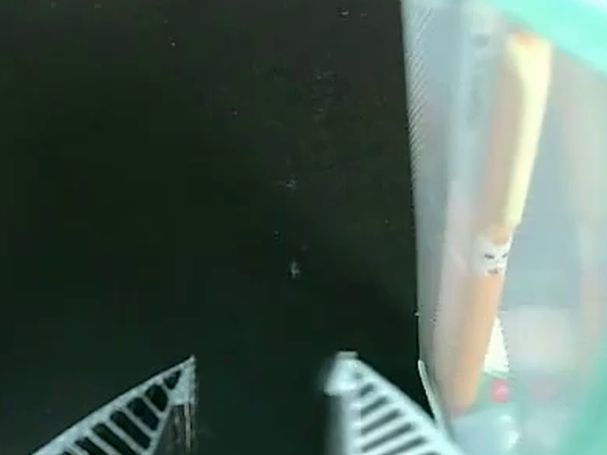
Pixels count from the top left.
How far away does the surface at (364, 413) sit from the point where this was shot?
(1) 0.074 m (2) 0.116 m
2
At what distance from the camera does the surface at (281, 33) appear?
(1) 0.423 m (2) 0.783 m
1
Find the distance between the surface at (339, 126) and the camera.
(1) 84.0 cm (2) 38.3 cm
2
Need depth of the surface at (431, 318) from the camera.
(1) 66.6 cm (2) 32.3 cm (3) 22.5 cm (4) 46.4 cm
2
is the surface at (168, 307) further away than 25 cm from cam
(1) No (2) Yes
2
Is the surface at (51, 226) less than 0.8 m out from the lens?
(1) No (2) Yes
2
